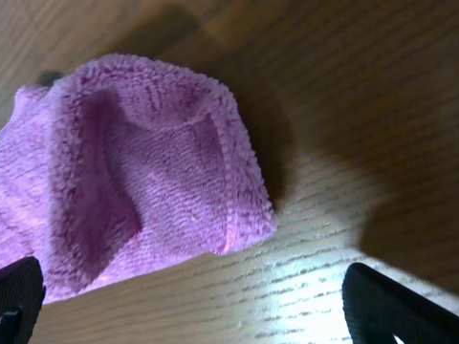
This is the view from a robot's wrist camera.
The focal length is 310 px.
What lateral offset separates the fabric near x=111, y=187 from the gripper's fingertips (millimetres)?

Left by 33 mm.

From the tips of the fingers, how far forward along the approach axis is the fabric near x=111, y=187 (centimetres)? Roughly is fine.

4 cm.

